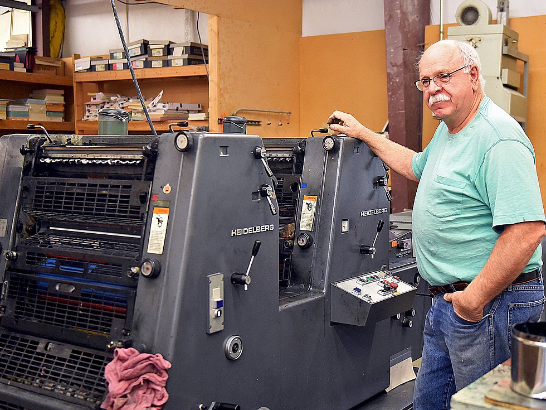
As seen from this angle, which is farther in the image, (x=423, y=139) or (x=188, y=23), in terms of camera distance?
(x=188, y=23)

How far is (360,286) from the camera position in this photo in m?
2.54

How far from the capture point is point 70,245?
2141 mm

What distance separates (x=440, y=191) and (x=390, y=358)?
111cm

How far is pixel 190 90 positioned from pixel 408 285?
4248 mm

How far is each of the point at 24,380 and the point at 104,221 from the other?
56 cm

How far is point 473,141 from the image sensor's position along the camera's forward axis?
6.35 feet

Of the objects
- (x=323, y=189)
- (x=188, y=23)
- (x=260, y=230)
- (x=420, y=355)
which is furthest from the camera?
(x=188, y=23)

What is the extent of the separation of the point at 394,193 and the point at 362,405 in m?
2.90

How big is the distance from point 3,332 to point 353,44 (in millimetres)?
4524

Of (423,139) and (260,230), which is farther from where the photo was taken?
(423,139)

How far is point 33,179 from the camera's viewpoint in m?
2.26

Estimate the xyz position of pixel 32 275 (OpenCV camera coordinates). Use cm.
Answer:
(-81, 24, 216)

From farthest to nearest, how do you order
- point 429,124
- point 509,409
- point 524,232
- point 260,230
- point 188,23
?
point 188,23
point 429,124
point 260,230
point 524,232
point 509,409

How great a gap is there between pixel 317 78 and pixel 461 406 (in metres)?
5.17

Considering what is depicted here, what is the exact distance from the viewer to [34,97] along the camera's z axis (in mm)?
6858

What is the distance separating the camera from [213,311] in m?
1.93

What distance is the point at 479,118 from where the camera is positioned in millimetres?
1975

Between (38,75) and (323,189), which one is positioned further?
(38,75)

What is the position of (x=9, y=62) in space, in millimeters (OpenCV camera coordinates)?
(-2582, -1396, 6323)

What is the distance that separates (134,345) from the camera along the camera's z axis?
1.87 meters

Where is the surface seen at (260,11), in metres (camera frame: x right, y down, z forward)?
(-0.11, -1.74, 5.84)

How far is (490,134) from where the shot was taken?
1.90 m
